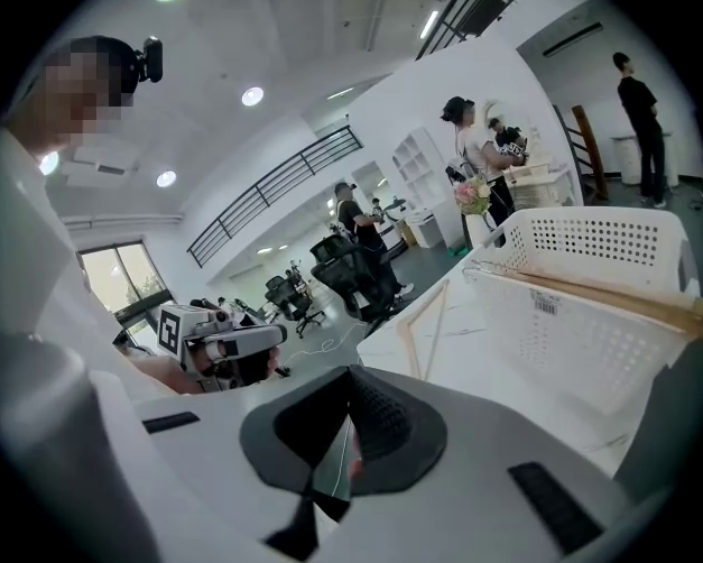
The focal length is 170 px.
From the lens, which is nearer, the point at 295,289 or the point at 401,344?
the point at 401,344

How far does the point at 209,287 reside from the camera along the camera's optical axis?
437.0 cm

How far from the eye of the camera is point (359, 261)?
131.8 cm

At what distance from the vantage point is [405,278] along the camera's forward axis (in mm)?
2570

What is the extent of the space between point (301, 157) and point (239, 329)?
5061 mm

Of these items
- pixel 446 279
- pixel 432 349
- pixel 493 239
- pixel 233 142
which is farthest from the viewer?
pixel 233 142

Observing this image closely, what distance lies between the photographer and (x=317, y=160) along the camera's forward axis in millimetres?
3929

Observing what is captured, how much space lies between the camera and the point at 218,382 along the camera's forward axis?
7.03 inches

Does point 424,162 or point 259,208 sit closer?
point 424,162

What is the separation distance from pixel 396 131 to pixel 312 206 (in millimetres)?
2990

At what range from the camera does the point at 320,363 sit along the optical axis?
1.929 meters

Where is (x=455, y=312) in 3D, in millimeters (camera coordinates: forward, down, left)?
(470, 94, -320)

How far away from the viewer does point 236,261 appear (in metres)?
4.719

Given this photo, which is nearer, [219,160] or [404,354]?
[404,354]

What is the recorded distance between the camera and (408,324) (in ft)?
1.804

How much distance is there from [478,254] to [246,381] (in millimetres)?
468

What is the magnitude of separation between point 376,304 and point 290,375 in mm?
1584

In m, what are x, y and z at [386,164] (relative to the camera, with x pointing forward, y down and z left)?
(3.432, -2.706, -0.803)

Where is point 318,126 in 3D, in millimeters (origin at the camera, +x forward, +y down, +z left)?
(3790, -4414, 914)

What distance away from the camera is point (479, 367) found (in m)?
0.294

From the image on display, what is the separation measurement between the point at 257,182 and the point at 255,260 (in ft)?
7.545

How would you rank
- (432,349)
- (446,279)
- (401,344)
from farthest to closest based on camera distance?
(446,279) > (401,344) > (432,349)

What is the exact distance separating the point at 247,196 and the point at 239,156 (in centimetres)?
122.8
